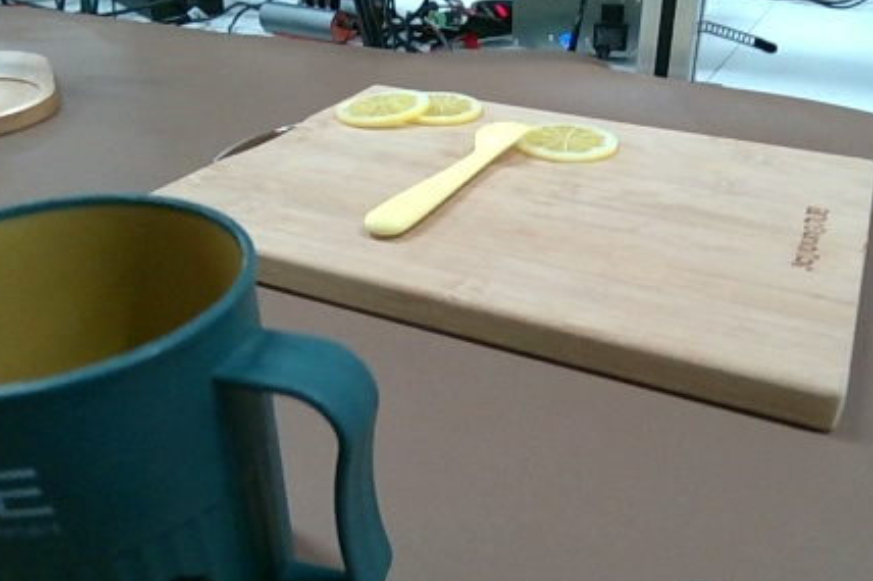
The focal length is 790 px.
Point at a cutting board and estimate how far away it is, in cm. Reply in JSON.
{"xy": [690, 266], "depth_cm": 33.3}
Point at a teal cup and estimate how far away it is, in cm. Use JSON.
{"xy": [60, 502], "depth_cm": 13.9}
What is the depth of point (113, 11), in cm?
87.6
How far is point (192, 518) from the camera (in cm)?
15.8
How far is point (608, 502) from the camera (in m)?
0.239
